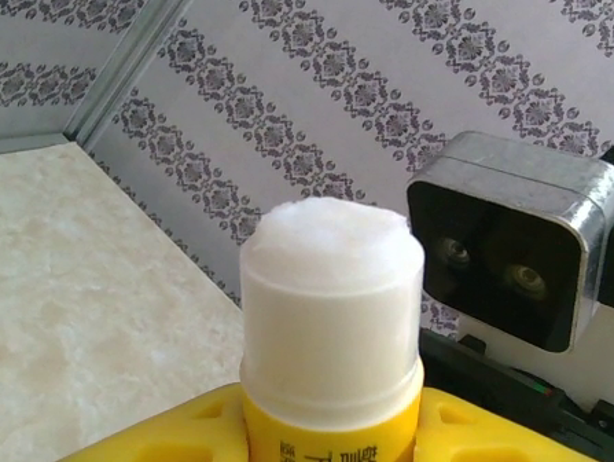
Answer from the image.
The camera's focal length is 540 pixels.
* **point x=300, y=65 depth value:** 0.75 m
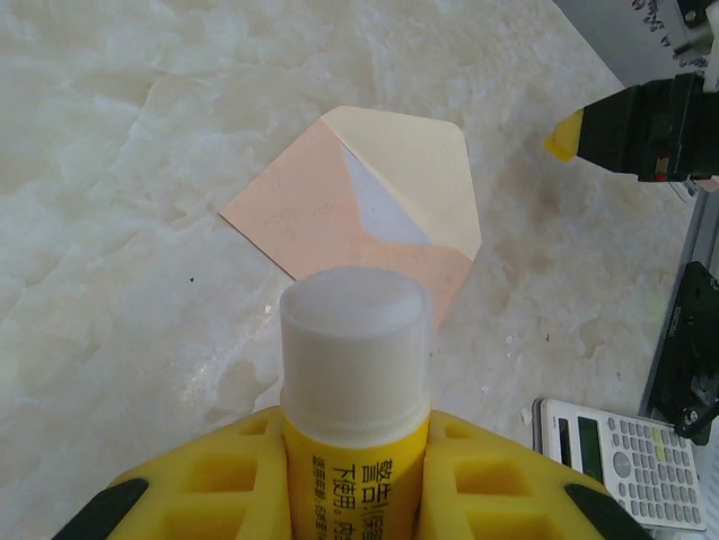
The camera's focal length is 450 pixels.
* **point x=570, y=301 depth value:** 0.39 m
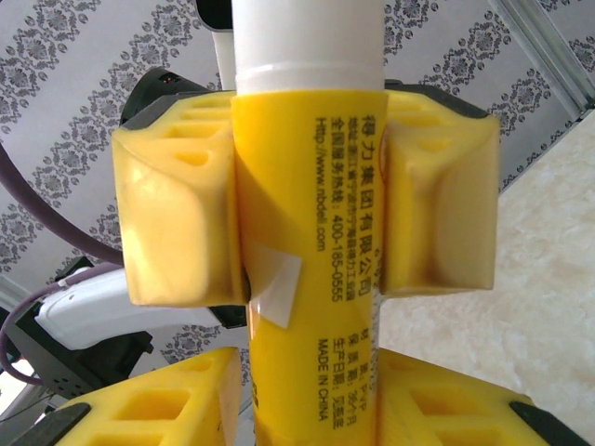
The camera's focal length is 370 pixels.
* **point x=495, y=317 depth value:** 0.49 m
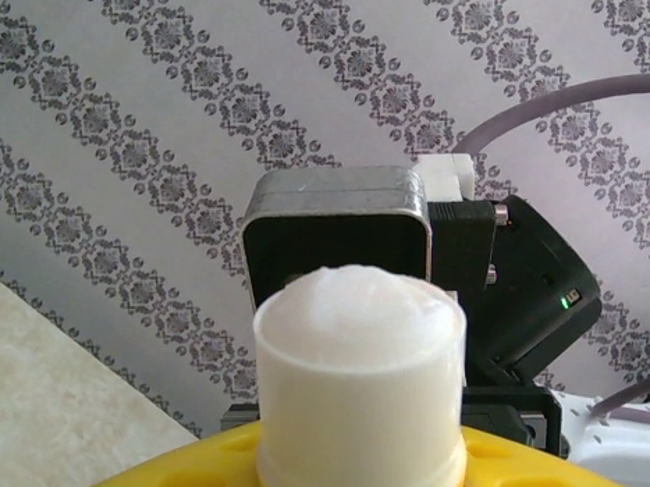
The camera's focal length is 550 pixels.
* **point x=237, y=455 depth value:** 0.08 m
